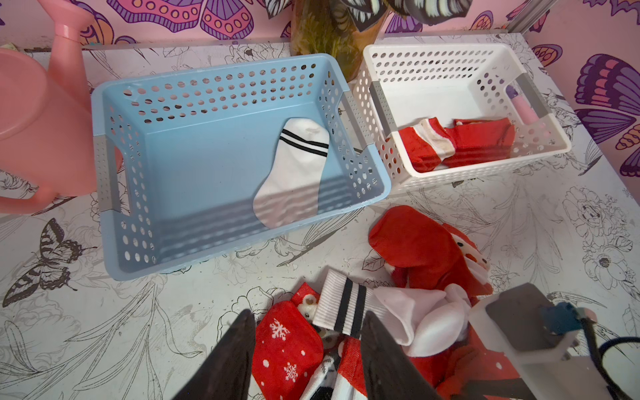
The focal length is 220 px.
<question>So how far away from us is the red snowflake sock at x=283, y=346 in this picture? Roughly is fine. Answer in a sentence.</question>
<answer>From the viewpoint of this photo, the red snowflake sock at x=283, y=346 is 25 centimeters away.</answer>
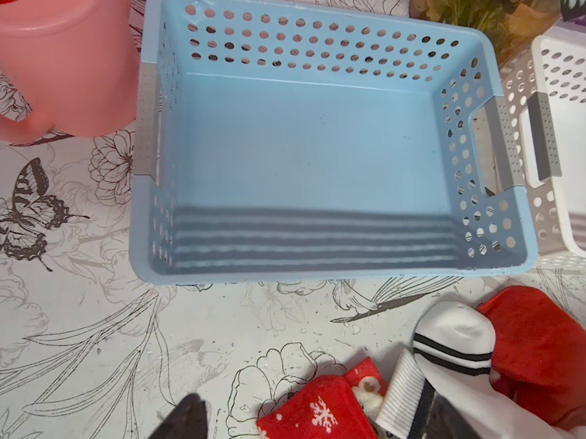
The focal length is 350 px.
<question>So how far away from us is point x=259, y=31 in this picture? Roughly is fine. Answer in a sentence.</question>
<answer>From the viewpoint of this photo, point x=259, y=31 is 30 centimeters away.</answer>
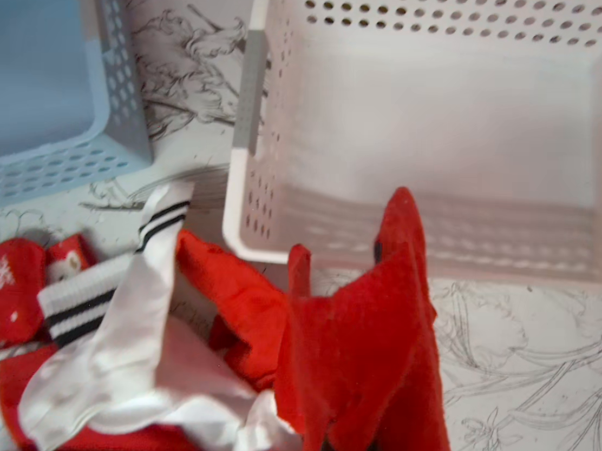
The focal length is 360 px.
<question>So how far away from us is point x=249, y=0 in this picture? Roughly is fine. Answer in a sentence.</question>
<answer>From the viewpoint of this photo, point x=249, y=0 is 35 centimeters away.</answer>
